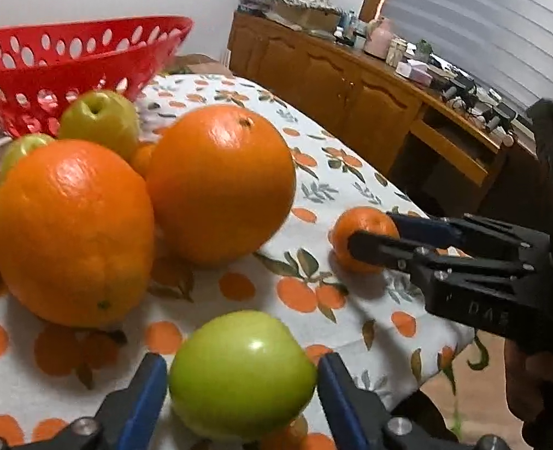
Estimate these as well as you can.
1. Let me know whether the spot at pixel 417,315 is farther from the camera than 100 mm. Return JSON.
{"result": true}
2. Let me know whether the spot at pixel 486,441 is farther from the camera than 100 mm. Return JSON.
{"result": false}
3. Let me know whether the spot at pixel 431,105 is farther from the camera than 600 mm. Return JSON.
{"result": true}
